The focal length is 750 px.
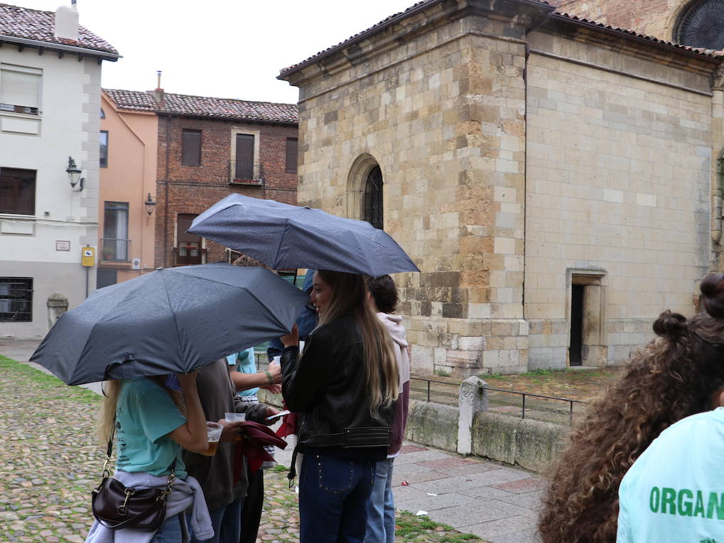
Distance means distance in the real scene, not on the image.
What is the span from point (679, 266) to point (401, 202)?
6.48 metres

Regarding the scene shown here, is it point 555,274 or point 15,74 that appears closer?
point 555,274

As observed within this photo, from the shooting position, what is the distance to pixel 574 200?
1485cm

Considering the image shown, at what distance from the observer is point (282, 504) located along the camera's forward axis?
636 centimetres

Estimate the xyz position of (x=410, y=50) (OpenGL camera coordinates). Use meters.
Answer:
(0.95, 4.36, -14.94)

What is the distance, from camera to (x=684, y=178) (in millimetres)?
16732

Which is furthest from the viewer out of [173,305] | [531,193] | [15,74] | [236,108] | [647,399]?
[236,108]

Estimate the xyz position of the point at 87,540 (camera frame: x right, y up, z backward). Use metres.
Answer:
(-1.14, -1.12, -3.08)

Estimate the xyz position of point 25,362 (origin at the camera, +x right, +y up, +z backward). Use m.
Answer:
(-7.55, -2.04, -16.65)

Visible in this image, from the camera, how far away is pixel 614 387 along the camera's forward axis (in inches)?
79.2

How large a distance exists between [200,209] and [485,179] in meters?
22.3

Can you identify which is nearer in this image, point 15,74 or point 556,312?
point 556,312

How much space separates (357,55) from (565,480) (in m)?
15.3

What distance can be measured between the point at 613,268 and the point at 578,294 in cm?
88

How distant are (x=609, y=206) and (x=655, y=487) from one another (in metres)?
14.7

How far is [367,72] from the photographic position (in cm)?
1627

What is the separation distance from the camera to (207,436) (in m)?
3.23

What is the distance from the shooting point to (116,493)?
9.85ft

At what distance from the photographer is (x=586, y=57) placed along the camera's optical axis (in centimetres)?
1513

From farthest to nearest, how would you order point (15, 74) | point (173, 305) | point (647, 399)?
1. point (15, 74)
2. point (173, 305)
3. point (647, 399)

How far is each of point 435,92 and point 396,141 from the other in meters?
1.47

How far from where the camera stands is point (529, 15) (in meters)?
14.0

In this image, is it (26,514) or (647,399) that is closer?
(647,399)
